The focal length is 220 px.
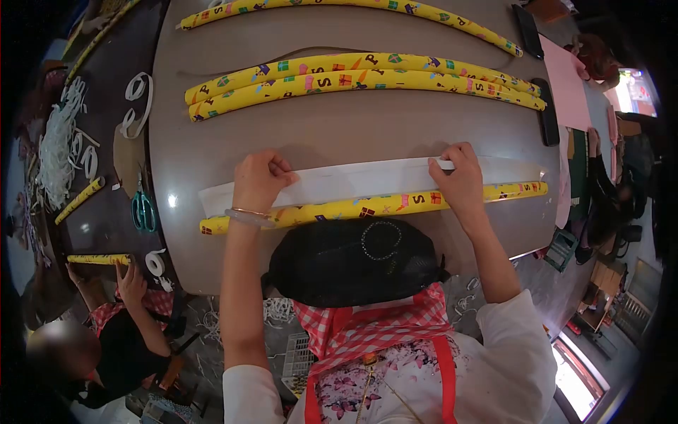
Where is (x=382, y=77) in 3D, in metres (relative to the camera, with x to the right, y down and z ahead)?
(0.064, -0.196, 0.266)

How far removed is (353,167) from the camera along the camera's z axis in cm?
31.9

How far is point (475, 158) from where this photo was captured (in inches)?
10.96

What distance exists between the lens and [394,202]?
12.29 inches

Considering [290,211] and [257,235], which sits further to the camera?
[290,211]

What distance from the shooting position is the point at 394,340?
0.769 feet

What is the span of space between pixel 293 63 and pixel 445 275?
44.2cm

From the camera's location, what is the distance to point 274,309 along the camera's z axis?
127.5 centimetres

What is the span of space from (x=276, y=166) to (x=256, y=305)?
199 millimetres

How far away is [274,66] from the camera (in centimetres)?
25.2

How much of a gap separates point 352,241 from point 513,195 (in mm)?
320

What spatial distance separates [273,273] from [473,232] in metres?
0.318

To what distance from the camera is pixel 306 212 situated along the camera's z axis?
1.018 ft

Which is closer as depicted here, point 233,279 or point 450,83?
point 233,279

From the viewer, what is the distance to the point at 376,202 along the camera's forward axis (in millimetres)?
314

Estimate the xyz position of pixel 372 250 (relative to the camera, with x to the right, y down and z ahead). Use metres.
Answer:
(0.051, 0.056, 0.316)

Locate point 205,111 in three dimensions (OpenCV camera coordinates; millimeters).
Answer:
(-209, -159, 267)

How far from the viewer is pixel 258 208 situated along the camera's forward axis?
0.801 feet

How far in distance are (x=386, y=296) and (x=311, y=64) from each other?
0.368 meters

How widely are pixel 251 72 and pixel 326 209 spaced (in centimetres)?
23.8
